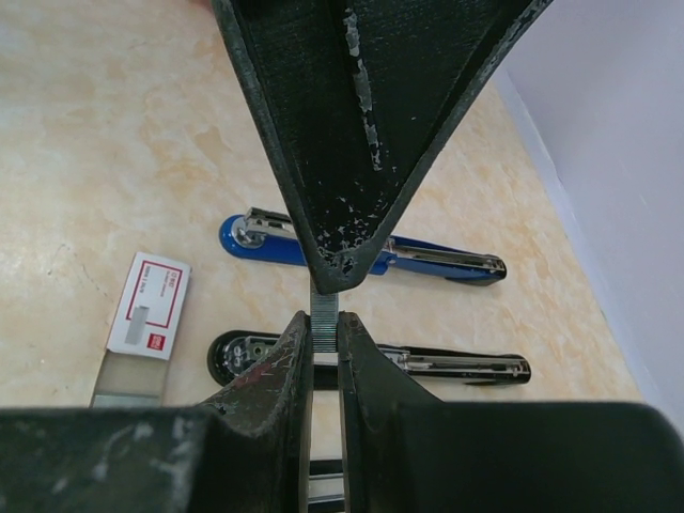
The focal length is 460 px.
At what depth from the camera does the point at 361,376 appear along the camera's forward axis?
9.2 centimetres

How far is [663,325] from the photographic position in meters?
0.548

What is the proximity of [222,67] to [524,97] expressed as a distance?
18.63 inches

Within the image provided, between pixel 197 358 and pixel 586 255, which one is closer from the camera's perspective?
pixel 197 358

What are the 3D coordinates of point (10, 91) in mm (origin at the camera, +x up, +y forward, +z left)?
(121, 336, 243)

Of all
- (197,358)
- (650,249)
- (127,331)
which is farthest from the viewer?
(650,249)

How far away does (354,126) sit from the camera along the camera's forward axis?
0.101 m

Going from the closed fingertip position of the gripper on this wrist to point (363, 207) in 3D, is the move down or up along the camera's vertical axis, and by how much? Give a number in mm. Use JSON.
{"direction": "up", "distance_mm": 33}

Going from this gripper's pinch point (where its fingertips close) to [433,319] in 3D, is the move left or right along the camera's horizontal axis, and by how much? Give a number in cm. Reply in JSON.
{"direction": "right", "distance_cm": 9.0}

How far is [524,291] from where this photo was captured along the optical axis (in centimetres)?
51.9

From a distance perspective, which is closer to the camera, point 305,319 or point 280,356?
point 280,356

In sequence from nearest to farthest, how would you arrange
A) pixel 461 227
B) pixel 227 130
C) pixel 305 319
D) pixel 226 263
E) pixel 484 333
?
pixel 305 319, pixel 226 263, pixel 227 130, pixel 484 333, pixel 461 227

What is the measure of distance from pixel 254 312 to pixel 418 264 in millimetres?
161

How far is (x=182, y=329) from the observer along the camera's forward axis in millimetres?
320

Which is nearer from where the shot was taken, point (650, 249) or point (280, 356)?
point (280, 356)

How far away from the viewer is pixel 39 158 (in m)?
0.324

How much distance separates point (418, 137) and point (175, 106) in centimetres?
35.3

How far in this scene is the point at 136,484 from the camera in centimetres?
3.0

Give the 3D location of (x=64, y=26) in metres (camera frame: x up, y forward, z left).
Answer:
(0.192, 0.383, 0.231)

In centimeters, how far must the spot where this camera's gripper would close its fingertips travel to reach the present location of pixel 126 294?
20.3

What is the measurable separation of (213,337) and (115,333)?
6.5 cm

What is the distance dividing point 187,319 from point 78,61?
23.4 cm

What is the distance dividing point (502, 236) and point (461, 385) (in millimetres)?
208

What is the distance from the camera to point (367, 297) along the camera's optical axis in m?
0.409

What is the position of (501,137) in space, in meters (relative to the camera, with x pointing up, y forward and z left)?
(0.166, 0.643, -0.223)

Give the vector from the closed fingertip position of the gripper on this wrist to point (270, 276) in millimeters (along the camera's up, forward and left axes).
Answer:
(6, 223, 53)

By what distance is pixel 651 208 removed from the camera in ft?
1.824
